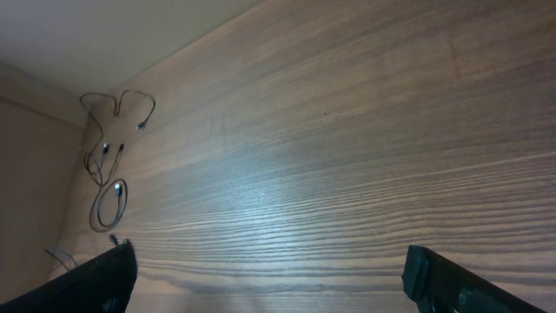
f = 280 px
**In three-dimensional space, how far apart are the spot at [303, 76] and the spot at [473, 250] in centimetres? Digits only.**
39.2

**Can you tell how far the spot at [25, 236] is from the camera in centimetres? Digits only.**
80.3

**Quick one: depth of the spot at [473, 250] in centimetres? Digits only.**
33.1

**For the log: distance between the spot at [61, 33] and the spot at [518, 45] in centimetres? Digits only.**
100.8

